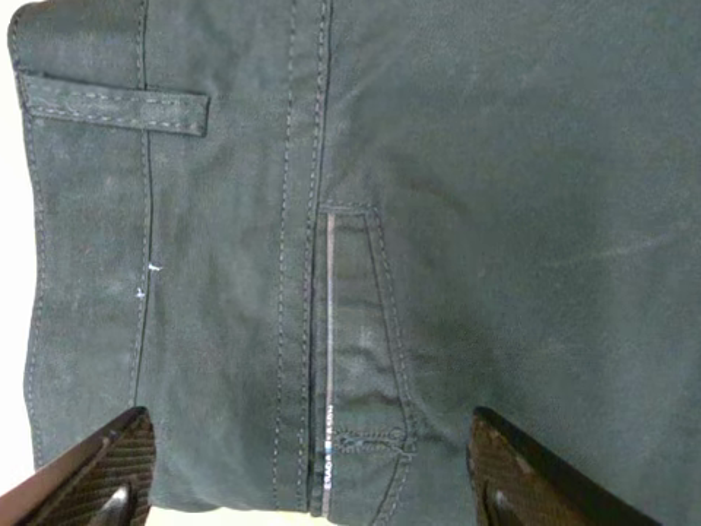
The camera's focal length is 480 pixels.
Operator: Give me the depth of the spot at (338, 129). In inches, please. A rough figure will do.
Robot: Approx. 6 inches
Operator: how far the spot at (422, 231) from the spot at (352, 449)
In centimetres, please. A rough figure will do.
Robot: Approx. 7 centimetres
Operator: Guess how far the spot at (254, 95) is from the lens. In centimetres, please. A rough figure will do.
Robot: Approx. 15 centimetres
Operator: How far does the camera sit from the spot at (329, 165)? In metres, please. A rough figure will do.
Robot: Approx. 0.15 metres
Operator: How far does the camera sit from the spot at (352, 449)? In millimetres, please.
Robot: Approx. 153 millimetres
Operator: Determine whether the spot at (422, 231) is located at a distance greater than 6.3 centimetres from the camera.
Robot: Yes
